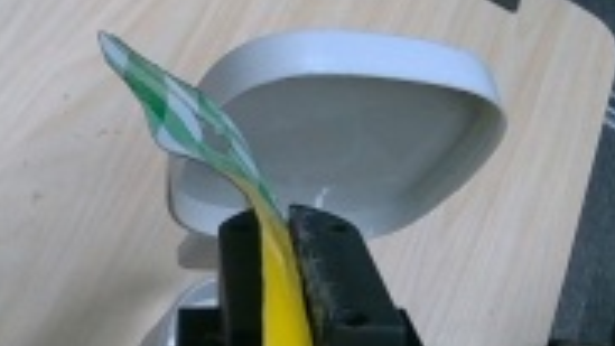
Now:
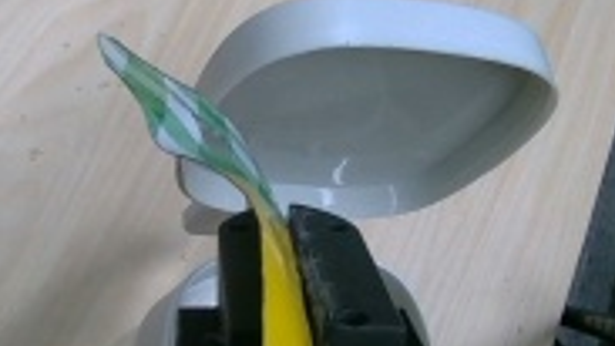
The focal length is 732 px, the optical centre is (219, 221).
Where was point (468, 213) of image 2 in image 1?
[452, 248]
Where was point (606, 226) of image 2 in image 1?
[602, 273]
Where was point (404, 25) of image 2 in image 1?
[364, 55]
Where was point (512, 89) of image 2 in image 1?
[470, 115]
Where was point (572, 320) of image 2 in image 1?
out of view
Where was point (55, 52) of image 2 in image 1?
[56, 102]
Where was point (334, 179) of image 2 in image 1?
[314, 205]
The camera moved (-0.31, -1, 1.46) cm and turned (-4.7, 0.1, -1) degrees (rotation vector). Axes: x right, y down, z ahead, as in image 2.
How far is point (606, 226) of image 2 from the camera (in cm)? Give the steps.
Match in image 1: (602, 273)
Lens distortion: small
Corrected for the turn = (602, 273) rotated by (4.7, -0.1, 1) degrees = (599, 219)
Shift in x = 599 − 606 = -7 px, too small to triangulate
Depth by eye ≈ 114.5 cm
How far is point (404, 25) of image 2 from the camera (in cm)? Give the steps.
Match in image 1: (364, 55)
Lens distortion: small
Corrected for the turn = (364, 55) rotated by (4.7, -0.1, 1) degrees = (369, -7)
Shift in x = 369 − 404 = -35 px
Pixels from centre = 369 − 219 = 150 px
Depth = (focal length × move right − pixels from centre × move ahead) / shift = (732 × (-0.31) − 150 × 1.46) / (-35) = (-226.92 − 219) / (-35) = -445.92 / (-35) = 12.7 cm
